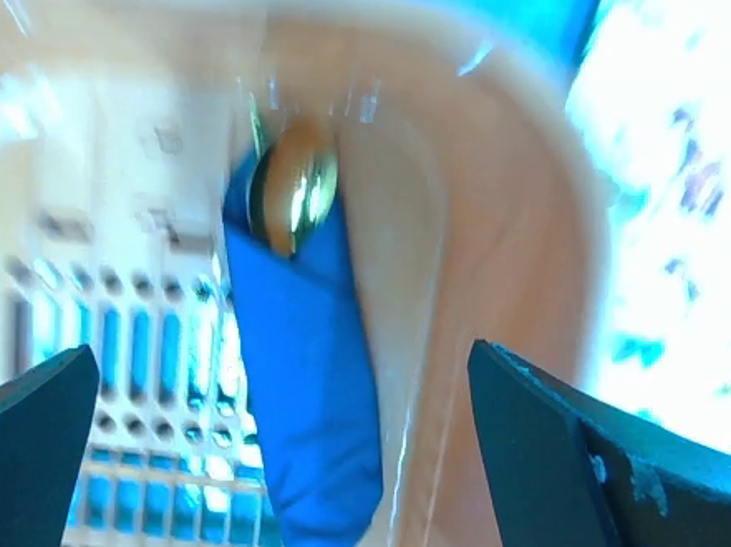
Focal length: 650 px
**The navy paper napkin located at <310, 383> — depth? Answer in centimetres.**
Somewhere near 31.1 cm.

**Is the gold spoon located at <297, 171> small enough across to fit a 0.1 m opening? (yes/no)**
Yes.

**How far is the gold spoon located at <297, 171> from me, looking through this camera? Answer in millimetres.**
Looks like 284 mm.

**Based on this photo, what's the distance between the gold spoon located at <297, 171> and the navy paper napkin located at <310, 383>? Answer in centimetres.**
Estimated: 10.1 cm.

